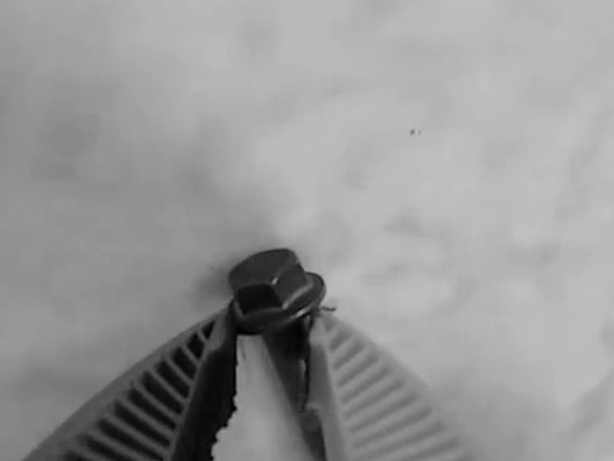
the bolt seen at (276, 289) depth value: 11.4 cm
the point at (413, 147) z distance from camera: 12.0 cm
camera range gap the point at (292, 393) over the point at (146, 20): 2.5 cm
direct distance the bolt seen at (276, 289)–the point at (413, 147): 3.6 cm
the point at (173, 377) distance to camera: 10.2 cm
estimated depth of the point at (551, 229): 13.0 cm
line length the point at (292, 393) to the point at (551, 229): 6.0 cm
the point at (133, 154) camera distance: 11.2 cm
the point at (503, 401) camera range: 14.0 cm
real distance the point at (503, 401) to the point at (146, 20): 10.4 cm
